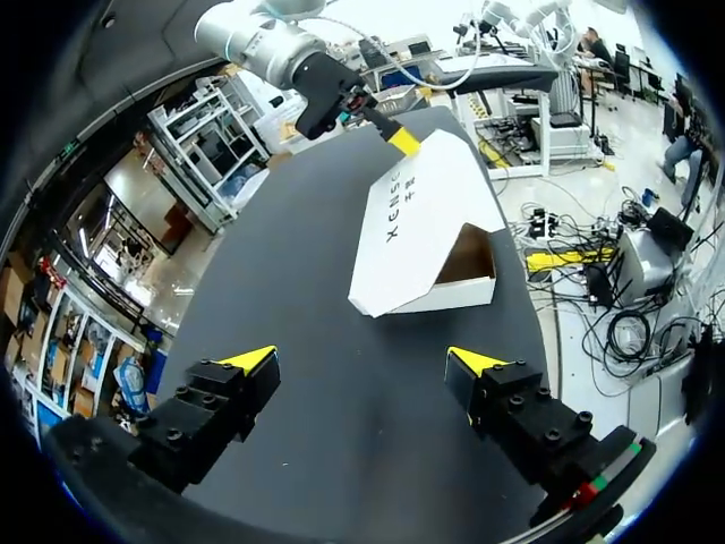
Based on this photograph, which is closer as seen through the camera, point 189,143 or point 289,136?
point 289,136

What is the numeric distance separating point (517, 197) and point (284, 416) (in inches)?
61.65

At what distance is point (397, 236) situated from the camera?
0.219m

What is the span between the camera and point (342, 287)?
0.304 m

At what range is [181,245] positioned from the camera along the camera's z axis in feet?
13.058

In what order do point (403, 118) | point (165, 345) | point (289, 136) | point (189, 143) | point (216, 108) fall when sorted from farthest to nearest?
point (216, 108) → point (189, 143) → point (165, 345) → point (289, 136) → point (403, 118)

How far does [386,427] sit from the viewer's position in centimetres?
17.9

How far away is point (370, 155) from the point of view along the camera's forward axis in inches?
20.38

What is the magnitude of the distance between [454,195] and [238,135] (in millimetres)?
4096

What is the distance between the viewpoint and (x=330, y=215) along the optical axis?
0.421 m

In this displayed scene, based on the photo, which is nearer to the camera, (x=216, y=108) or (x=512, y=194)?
(x=512, y=194)

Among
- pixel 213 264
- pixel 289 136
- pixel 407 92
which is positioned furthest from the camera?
pixel 289 136

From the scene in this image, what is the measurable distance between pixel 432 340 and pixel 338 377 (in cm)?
10.4

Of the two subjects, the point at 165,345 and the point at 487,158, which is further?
the point at 165,345

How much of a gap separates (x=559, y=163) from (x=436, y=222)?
6.089 ft

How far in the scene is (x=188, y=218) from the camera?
2.952m

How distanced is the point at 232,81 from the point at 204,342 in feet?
14.398

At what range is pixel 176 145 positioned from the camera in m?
1.930

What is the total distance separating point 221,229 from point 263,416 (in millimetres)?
3515

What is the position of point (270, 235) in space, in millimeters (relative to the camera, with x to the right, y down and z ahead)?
(-202, -67, 482)

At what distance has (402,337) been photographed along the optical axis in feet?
0.755

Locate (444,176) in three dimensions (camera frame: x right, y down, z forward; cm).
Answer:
(7.3, -8.3, 19.9)

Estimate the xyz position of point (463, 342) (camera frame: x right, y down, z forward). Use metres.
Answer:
(0.091, 0.070, 0.199)
